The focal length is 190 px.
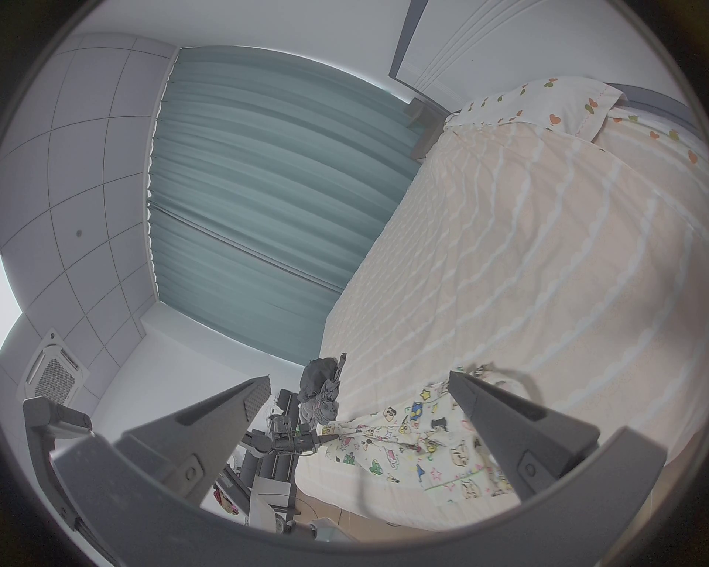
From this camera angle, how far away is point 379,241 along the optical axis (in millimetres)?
1318

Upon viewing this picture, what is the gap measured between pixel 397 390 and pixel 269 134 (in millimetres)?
1827

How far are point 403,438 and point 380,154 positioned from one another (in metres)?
1.676

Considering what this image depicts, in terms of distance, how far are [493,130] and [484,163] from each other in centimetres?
9.5

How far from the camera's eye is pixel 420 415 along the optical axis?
342 mm

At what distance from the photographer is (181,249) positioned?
1.715 meters

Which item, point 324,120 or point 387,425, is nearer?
point 387,425

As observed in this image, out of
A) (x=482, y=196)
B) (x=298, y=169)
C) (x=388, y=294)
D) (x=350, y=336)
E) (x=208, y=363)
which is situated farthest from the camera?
(x=208, y=363)

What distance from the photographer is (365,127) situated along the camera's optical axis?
120.7 cm

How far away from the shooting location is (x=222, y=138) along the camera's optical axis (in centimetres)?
117.2

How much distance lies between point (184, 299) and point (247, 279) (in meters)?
1.261

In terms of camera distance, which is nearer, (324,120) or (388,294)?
(388,294)

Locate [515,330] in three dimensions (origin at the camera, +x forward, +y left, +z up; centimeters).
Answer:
(26.2, -27.7, -8.0)

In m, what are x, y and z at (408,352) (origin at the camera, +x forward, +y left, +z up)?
(0.525, -0.159, -0.200)

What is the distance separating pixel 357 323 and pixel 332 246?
35.91 inches

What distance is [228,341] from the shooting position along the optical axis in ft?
7.896

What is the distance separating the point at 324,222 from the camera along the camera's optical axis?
1610 mm

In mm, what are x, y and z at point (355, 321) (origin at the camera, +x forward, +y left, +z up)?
(1080, -11, -217)

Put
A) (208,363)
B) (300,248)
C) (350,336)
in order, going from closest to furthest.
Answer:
(350,336) < (300,248) < (208,363)

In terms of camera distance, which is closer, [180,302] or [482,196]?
[482,196]

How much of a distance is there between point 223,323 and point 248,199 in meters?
1.781

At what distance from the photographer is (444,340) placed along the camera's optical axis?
16.36 inches

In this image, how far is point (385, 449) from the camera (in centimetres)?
37.5
